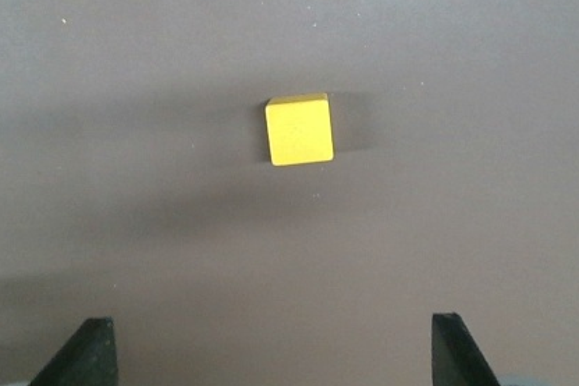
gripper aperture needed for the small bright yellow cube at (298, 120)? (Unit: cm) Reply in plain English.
A gripper closing on the small bright yellow cube at (298, 120) needs an opening of about 5 centimeters.
